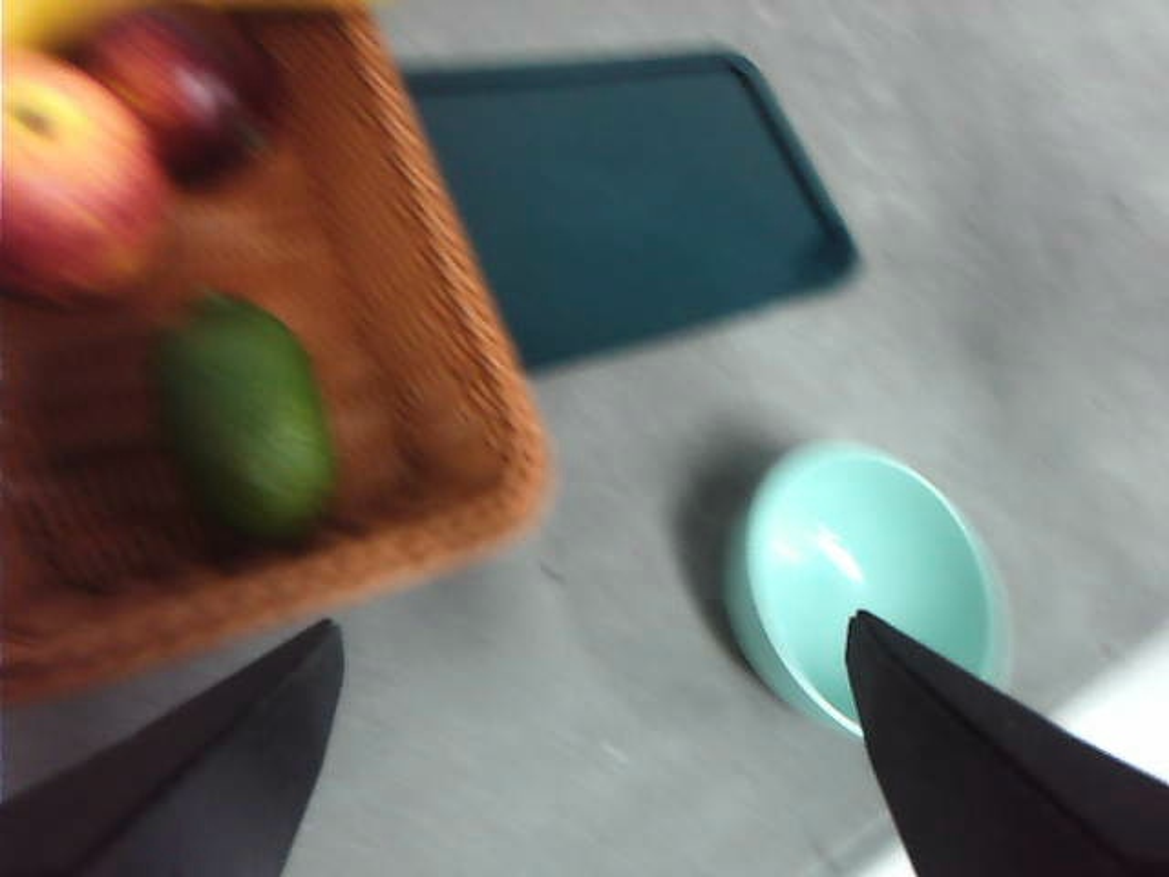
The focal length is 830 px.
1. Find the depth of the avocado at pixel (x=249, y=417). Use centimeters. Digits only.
26.4
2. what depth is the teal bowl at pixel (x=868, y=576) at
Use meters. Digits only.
0.404
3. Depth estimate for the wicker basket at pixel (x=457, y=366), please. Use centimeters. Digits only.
31.6
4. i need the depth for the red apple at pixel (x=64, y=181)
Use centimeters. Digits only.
25.6
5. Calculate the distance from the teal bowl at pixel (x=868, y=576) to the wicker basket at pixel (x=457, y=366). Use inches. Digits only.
8.9
